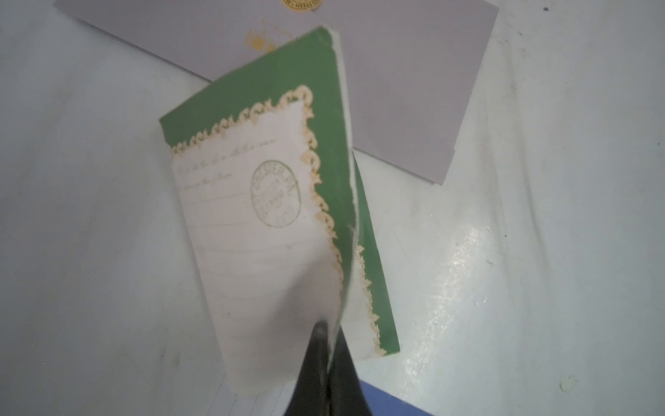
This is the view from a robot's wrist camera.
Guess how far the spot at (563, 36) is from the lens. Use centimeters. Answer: I'd say 14.6 centimeters.
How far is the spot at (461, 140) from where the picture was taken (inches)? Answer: I'd say 5.4 inches.
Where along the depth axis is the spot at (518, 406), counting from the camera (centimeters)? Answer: 12.9 centimeters or so.
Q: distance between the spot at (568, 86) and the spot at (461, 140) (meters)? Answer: About 0.076 meters, straight-line.
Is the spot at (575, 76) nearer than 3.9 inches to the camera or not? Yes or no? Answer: no
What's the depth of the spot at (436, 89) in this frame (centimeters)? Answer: Its depth is about 13.7 centimeters.
